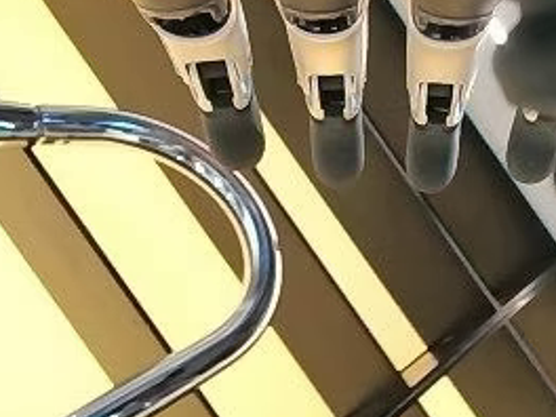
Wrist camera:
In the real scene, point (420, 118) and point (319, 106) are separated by 2.7 cm, point to point.
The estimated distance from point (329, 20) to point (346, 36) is 0.9 cm.
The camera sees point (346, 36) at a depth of 15.9 cm.
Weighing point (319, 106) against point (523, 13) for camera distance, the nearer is point (523, 13).
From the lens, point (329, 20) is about 15.1 cm away.
